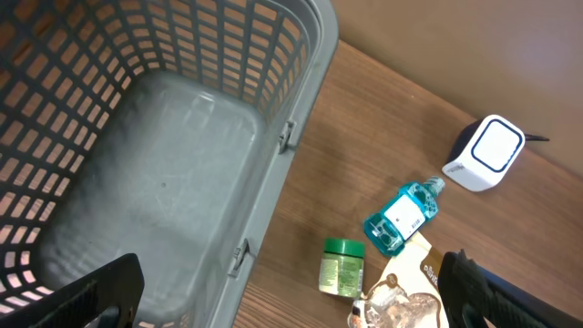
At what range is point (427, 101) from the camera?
0.623 meters

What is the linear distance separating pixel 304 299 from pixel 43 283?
0.380 m

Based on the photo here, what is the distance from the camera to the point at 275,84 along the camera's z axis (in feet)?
1.325

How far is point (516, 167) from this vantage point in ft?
2.040

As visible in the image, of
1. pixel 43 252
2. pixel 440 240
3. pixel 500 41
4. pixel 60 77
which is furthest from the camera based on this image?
pixel 440 240

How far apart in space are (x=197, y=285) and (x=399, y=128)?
0.465 meters

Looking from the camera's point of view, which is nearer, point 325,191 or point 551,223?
point 325,191

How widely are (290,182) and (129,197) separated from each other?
0.260 metres

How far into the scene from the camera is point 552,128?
22.73 inches

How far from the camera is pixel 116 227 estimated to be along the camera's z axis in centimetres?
44.9

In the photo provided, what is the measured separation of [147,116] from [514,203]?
72.4 centimetres

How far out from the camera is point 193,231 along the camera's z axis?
467 mm

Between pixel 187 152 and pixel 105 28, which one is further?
pixel 187 152

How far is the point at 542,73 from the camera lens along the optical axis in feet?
1.608

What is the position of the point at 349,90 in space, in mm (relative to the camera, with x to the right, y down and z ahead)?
(113, -149, 594)

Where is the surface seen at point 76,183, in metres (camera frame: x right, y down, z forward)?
(-0.335, 0.029, 0.453)

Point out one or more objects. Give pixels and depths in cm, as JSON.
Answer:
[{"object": "basket", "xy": [147, 173], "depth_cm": 47.6}]

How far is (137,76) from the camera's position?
50.2cm
